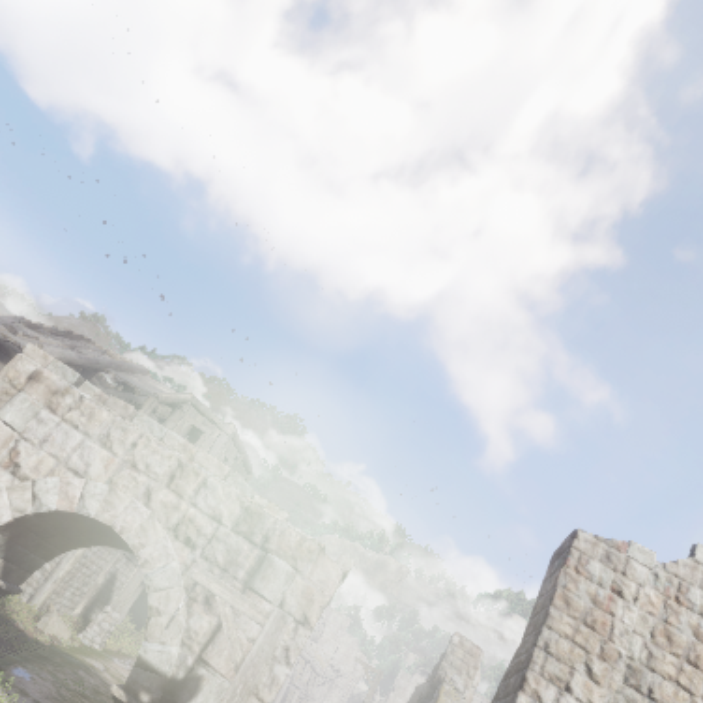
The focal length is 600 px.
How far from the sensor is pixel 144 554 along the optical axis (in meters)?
9.75

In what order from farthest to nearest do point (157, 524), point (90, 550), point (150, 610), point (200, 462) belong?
point (90, 550) → point (200, 462) → point (157, 524) → point (150, 610)

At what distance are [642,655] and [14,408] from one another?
11.7 metres

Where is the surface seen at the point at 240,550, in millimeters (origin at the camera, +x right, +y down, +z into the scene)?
(-1935, 3417, 10074)

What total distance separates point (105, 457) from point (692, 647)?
10521 mm

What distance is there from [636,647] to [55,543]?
10727mm

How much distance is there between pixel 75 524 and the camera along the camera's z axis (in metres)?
10.7

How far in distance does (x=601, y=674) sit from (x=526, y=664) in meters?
1.13

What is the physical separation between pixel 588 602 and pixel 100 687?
40.8 ft

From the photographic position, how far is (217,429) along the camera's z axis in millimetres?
23252

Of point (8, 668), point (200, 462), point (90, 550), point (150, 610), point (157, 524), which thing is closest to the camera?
point (150, 610)

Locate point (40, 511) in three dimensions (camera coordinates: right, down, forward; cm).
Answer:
(-535, 276, 989)

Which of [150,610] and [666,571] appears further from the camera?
[666,571]

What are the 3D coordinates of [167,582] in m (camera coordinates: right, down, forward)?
(-3.04, 3.79, 9.58)

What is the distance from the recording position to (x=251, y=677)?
7361 mm

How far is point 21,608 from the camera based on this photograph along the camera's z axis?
18141 millimetres

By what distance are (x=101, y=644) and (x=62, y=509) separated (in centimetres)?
1218

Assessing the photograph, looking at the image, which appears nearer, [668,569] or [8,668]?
[668,569]

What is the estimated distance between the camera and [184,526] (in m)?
10.2

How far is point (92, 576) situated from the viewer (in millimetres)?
21904

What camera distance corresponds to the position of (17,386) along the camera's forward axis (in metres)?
11.1

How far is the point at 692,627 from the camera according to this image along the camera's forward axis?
34.1 feet

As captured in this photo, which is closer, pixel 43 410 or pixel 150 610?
pixel 150 610
